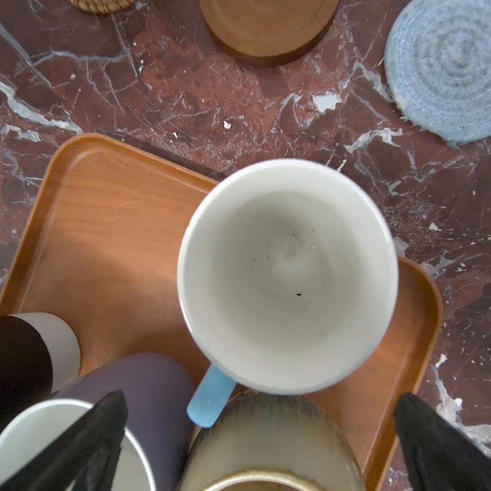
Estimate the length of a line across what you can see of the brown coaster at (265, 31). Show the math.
Physical span ≈ 8.5 cm
Opposite edges: (211, 33), (325, 33)
Apparent span = 325 − 211 = 114 px
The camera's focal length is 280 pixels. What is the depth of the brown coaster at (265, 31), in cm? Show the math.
Depth = focal length × physical span ÷ apparent span = 280 × 8.5 ÷ 114 = 20.9 cm
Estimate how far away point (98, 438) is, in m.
0.078
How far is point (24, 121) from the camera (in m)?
0.235
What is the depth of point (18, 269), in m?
0.219
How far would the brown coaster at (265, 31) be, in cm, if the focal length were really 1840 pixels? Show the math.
Depth = focal length × physical span ÷ apparent span = 1840 × 8.5 ÷ 114 = 137.2 cm
